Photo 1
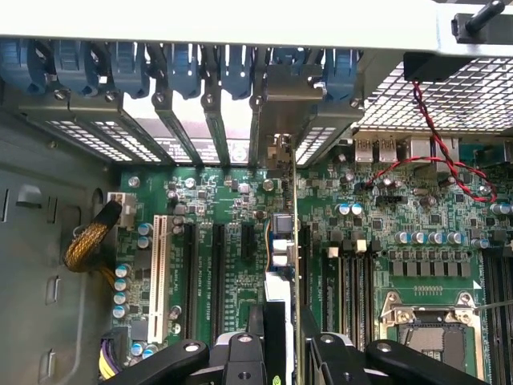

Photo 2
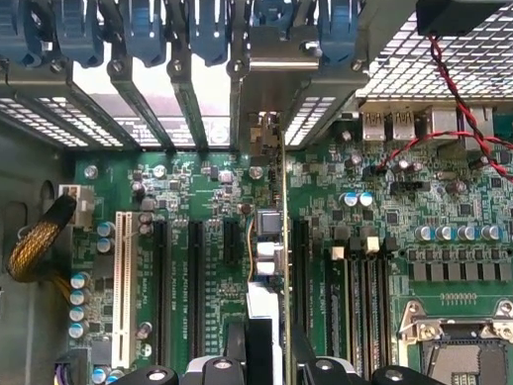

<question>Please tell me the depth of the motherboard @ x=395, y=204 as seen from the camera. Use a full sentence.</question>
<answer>The depth of the motherboard @ x=395, y=204 is 24.3 centimeters.</answer>
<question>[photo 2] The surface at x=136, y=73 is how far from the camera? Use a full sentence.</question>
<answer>In camera coordinates, the surface at x=136, y=73 has a depth of 13.1 centimeters.</answer>
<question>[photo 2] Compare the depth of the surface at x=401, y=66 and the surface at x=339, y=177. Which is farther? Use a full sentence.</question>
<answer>Looking at the surface at x=401, y=66 and the surface at x=339, y=177, the one further back is the surface at x=339, y=177.</answer>
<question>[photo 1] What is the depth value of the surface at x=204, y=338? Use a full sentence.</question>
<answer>The range from the camera to the surface at x=204, y=338 is 22.3 centimeters.</answer>
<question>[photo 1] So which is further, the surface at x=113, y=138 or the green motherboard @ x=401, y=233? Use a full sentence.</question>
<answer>Depth comparison of the surface at x=113, y=138 and the green motherboard @ x=401, y=233: the farther is the green motherboard @ x=401, y=233.</answer>
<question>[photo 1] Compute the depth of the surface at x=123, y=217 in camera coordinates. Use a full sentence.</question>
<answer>The range from the camera to the surface at x=123, y=217 is 21.5 centimeters.</answer>
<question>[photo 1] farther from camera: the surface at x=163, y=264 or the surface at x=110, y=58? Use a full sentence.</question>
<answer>As for the surface at x=163, y=264 and the surface at x=110, y=58, the farther away is the surface at x=163, y=264.</answer>
